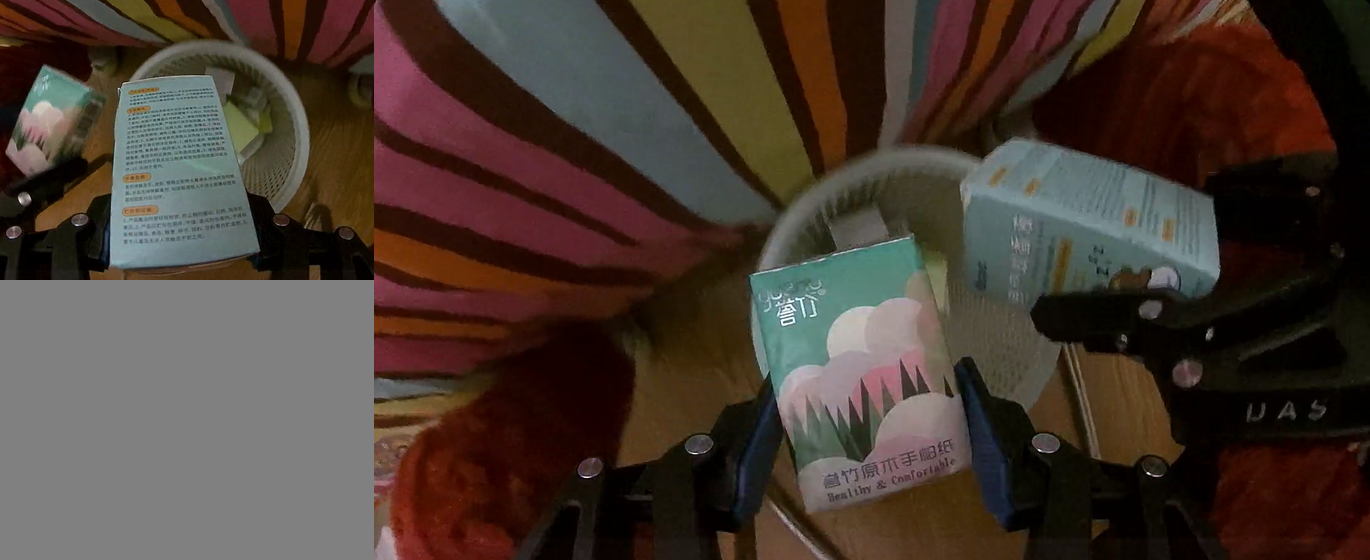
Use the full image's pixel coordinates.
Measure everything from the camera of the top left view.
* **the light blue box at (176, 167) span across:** 5.1 cm.
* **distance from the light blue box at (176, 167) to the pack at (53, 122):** 8.8 cm.
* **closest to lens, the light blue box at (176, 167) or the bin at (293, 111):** The light blue box.
